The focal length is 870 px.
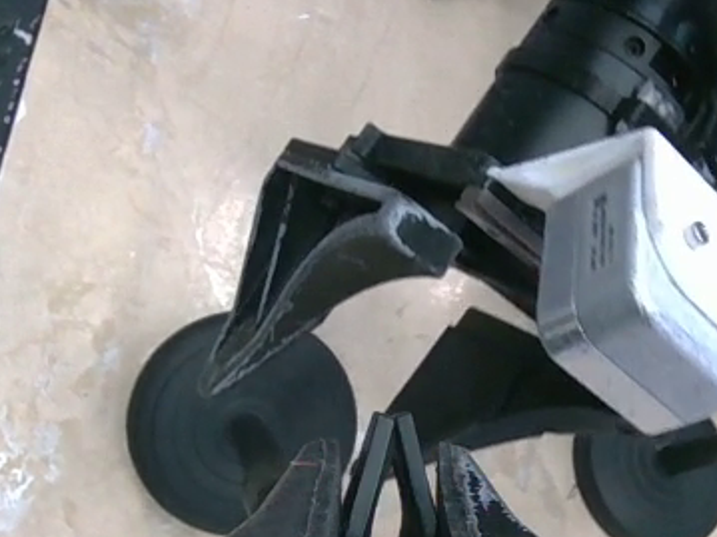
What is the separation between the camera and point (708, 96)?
0.809 feet

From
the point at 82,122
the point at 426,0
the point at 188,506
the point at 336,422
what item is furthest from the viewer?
the point at 426,0

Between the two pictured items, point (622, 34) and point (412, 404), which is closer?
point (622, 34)

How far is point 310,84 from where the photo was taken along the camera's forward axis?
54.7 centimetres

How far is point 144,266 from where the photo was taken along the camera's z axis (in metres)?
0.465

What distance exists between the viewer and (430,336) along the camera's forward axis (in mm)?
508

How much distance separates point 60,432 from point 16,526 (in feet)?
0.156

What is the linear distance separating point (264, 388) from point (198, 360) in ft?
0.116

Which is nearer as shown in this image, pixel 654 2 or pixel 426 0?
pixel 654 2

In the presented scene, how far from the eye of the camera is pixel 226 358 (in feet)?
0.913

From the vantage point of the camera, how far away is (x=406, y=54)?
0.583 metres

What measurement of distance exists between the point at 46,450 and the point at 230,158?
0.630 feet

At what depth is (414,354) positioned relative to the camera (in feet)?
1.640

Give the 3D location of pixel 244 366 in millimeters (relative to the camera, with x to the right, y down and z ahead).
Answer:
(-35, 31, 271)

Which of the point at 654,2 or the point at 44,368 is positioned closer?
the point at 654,2

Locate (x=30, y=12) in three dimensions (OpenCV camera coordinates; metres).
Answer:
(-0.178, -0.138, 0.496)

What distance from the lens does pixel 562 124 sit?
0.238m

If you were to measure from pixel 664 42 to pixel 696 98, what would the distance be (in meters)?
0.021

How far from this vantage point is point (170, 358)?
426mm

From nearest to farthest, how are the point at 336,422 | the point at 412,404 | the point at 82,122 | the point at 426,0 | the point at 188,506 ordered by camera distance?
the point at 412,404, the point at 188,506, the point at 336,422, the point at 82,122, the point at 426,0

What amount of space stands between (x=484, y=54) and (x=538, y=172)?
42.9 centimetres

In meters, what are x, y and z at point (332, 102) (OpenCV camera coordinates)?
(-0.015, -0.100, 0.548)

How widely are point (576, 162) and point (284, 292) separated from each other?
0.308 feet
